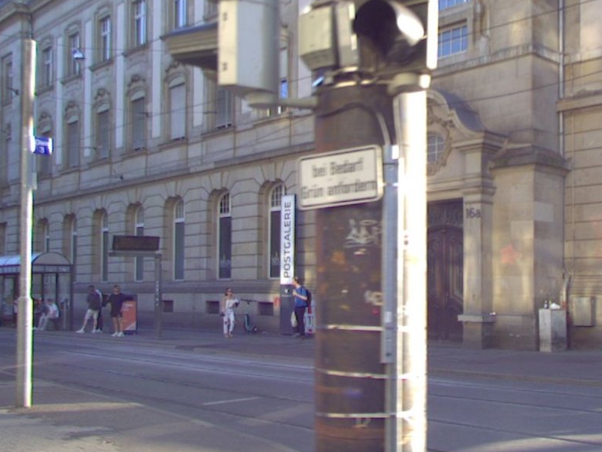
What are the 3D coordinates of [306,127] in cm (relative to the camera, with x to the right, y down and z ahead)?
(24, -330, 2706)

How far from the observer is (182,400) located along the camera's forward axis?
11.8m

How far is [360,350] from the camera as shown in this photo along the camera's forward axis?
69.8ft

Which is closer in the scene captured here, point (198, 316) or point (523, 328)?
point (523, 328)

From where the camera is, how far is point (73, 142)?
137 ft

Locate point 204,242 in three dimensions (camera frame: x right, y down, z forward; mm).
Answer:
(-3841, 646, 31418)

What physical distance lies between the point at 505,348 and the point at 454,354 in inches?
53.1

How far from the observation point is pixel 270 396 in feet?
39.4

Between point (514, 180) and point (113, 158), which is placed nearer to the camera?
point (514, 180)

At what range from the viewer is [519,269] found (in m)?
19.1

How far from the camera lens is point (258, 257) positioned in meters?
28.8

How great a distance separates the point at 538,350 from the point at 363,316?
6.15m

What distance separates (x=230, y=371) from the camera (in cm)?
1668

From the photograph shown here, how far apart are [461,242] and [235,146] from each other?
1190cm

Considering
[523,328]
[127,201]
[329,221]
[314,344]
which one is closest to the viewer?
[523,328]

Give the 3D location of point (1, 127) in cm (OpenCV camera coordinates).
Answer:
(-1751, -559, 4781)

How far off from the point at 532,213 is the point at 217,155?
15245 mm

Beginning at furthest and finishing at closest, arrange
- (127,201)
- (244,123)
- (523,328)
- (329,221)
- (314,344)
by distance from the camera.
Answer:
(127,201) > (244,123) > (329,221) > (314,344) > (523,328)

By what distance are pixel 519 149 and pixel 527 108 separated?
1.03 m

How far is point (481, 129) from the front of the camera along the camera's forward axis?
20436 mm

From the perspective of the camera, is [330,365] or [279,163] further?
[279,163]

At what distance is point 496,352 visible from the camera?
760 inches

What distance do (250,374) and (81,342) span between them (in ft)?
42.4
